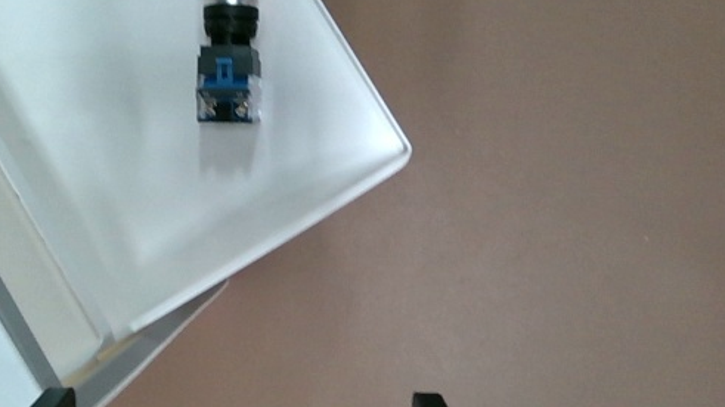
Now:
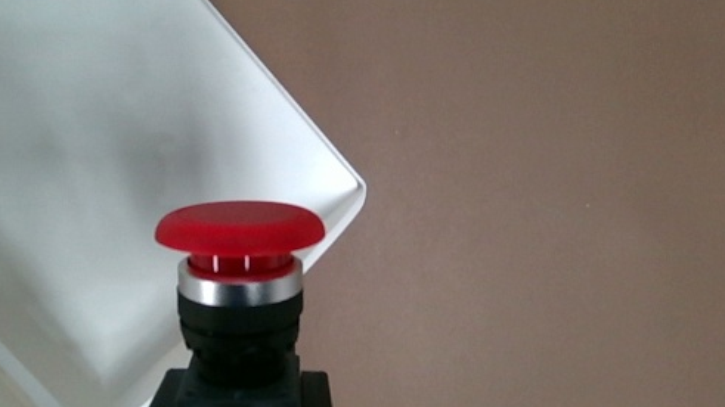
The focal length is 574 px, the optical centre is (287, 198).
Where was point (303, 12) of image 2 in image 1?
[384, 4]
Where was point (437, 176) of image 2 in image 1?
[492, 181]
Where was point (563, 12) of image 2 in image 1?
[646, 37]
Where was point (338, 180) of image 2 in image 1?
[385, 140]
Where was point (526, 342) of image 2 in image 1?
[559, 369]
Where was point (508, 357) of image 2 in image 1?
[538, 380]
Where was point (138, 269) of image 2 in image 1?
[184, 195]
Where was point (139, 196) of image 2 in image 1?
[197, 128]
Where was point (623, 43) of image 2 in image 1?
[708, 77]
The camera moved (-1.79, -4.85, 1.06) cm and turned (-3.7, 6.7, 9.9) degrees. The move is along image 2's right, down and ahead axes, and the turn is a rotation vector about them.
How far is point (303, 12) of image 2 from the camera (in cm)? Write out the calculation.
In image 1: (384, 4)
Lens distortion: small
With the camera's turn undone = (384, 4) rotated by (3.7, -6.7, -9.9) degrees = (279, -44)
Parallax in y = -44 - 12 = -56 px
Pixels from centre = -44 - 198 = -242 px
Depth = (focal length × move down - pixels from centre × move ahead) / parallax = (574 × (-4.85) - (-242) × 1.06) / (-56) = (-2783.9 - (-256.52)) / (-56) = -2527.38 / (-56) = 45.1 cm
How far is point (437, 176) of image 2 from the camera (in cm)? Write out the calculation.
In image 1: (492, 181)
Lens distortion: small
With the camera's turn undone = (492, 181) rotated by (3.7, -6.7, -9.9) degrees = (411, 117)
Parallax in y = 117 - 176 = -59 px
Pixels from centre = 117 - 198 = -81 px
Depth = (focal length × move down - pixels from centre × move ahead) / parallax = (574 × (-4.85) - (-81) × 1.06) / (-59) = (-2783.9 - (-85.86)) / (-59) = -2698.04 / (-59) = 45.7 cm
